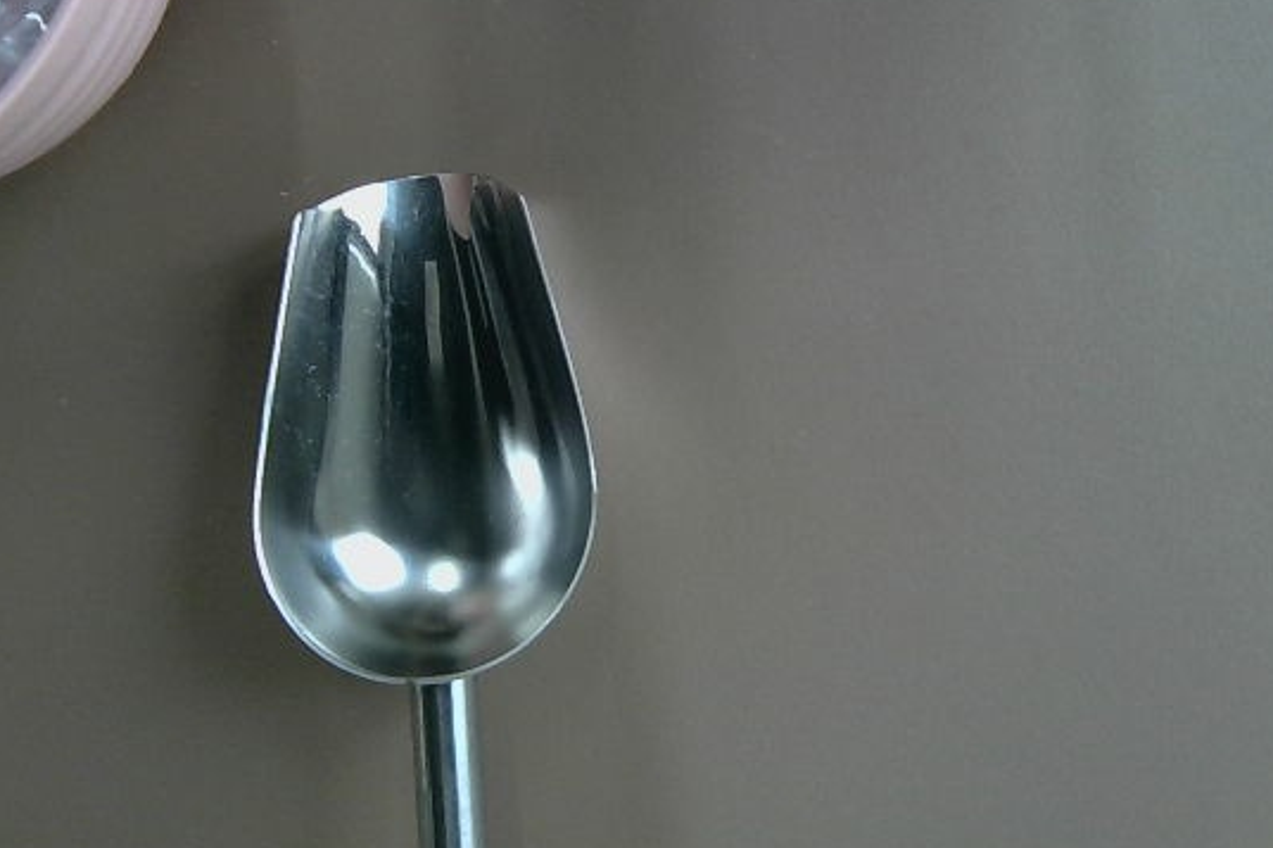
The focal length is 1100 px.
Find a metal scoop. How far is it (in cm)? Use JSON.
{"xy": [423, 500], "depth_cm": 32.5}
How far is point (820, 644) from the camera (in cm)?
33.5
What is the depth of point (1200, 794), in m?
0.326
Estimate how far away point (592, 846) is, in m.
0.344
